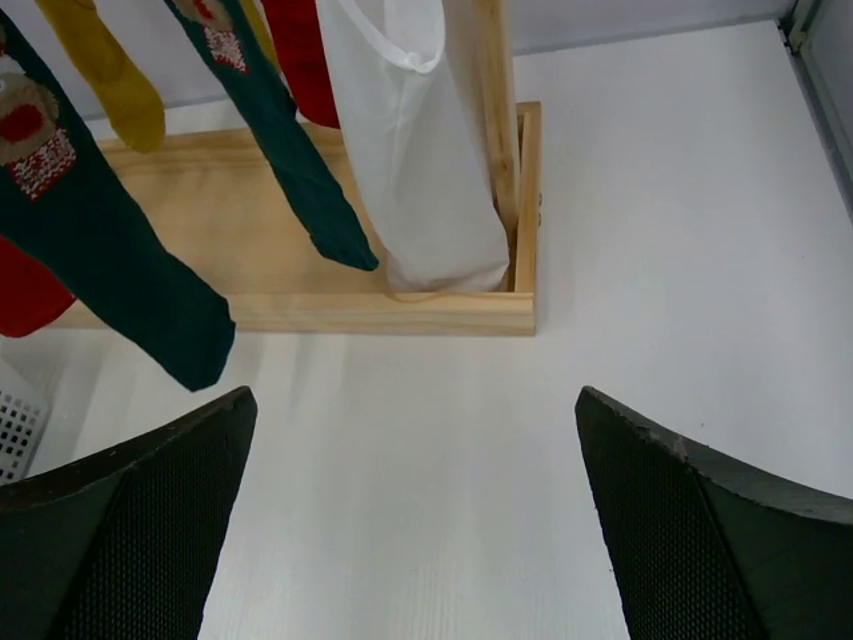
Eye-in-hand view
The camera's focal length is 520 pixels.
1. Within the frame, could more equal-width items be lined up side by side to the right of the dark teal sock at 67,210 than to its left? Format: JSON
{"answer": "yes"}
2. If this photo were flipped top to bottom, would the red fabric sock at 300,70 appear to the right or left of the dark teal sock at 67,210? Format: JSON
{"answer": "right"}
